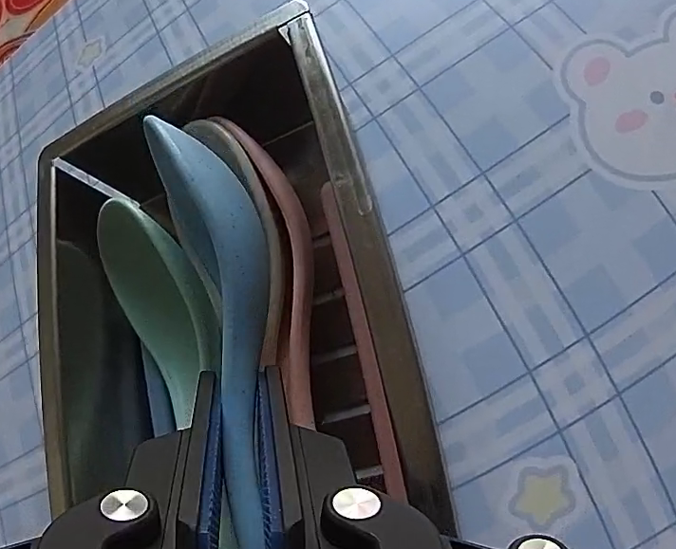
Figure out the depth difference between the spot at pixel (3, 8) and the closer spot at pixel (117, 269)
Report lengths in centimeters. Reply in plain English.
Answer: Something like 14.1 cm.
distance the spot at pixel (516, 214) and the spot at pixel (240, 108)
Report lengths in centimeters. Reply in plain English.
Answer: approx 7.9 cm
Give an estimate of the distance between the spot at pixel (649, 340) and the spot at pixel (117, 269). Report lengths in centimeters. Reply in plain English.
Answer: Approximately 14.2 cm.
Is the spot at pixel (240, 108) farther from the camera than the spot at pixel (149, 479)? Yes or no?
Answer: Yes
